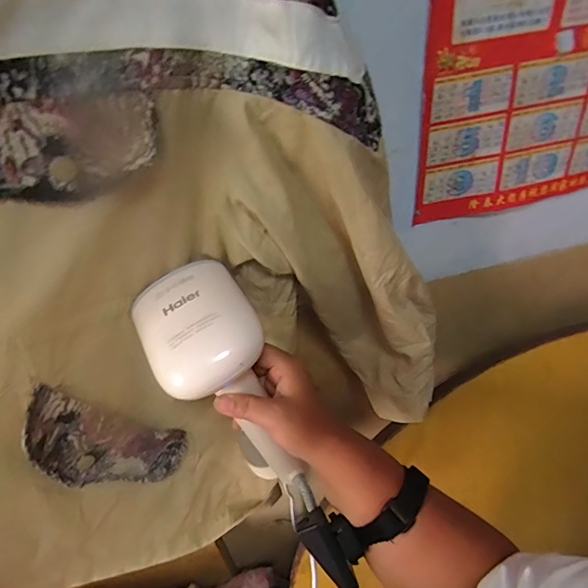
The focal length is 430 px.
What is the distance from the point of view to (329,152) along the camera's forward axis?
0.342m

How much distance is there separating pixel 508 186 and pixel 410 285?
0.204 meters

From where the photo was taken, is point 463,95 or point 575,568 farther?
point 463,95

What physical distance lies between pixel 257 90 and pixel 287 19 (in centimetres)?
5.3

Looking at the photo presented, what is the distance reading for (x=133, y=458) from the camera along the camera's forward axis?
18.50 inches

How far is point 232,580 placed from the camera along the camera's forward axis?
0.886 metres

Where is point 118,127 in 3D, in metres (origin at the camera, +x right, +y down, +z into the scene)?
(-0.124, -0.119, 0.308)

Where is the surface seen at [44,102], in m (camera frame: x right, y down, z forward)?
(-0.163, -0.126, 0.285)

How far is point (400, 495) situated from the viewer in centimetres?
38.5

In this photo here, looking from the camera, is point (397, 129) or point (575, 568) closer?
point (575, 568)

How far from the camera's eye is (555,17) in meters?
0.403

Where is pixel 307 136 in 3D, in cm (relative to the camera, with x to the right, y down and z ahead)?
(1.1, -12.5, 33.9)

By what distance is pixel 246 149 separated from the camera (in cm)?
34.6

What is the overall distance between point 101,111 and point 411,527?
41.5 centimetres

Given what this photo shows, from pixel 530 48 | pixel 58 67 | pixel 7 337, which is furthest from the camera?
pixel 530 48

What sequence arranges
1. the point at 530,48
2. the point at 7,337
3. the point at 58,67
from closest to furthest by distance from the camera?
the point at 58,67 → the point at 7,337 → the point at 530,48

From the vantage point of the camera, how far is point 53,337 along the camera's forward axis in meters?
0.357

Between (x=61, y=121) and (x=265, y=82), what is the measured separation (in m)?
0.145

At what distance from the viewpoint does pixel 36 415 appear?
1.180 feet

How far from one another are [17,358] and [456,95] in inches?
18.60

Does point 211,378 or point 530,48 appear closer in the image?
point 211,378

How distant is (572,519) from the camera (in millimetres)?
842

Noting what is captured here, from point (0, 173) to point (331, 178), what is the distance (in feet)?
0.781
